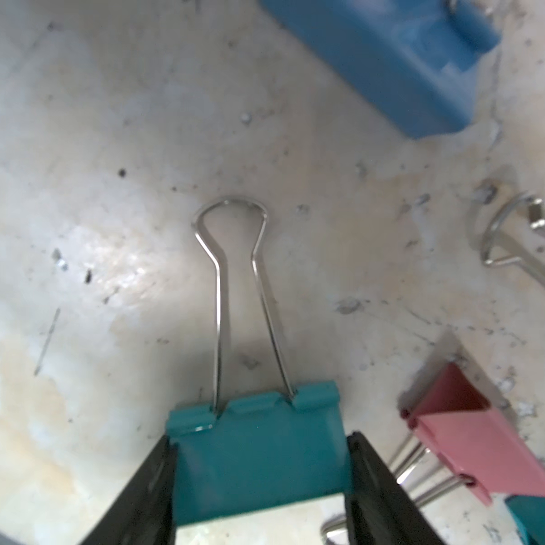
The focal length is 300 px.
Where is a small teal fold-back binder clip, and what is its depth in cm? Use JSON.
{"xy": [262, 455], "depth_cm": 8.7}
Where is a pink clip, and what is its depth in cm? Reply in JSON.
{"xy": [456, 423], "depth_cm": 9.5}
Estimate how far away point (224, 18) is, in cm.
6.9
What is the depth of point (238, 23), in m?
0.070
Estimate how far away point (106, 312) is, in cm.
8.2
